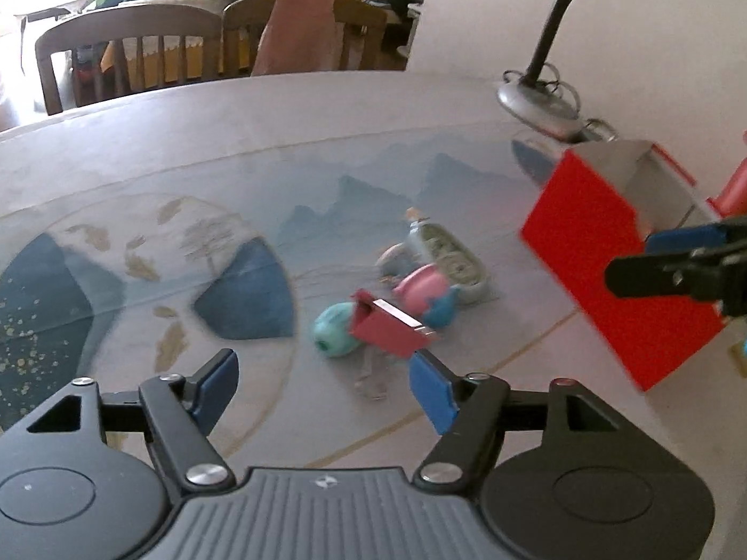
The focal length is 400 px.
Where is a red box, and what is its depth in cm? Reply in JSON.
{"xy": [596, 247], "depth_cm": 28.5}
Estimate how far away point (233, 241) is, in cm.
30.8
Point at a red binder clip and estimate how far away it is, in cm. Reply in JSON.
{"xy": [385, 329], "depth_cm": 23.9}
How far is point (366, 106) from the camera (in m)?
0.494
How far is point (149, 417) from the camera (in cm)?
7.8
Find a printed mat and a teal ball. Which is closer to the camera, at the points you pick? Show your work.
Printed mat: at (142, 278), depth: about 27.1 cm
Teal ball: at (337, 329), depth: about 24.3 cm
Depths: 24.3 < 27.1
Closer: teal ball
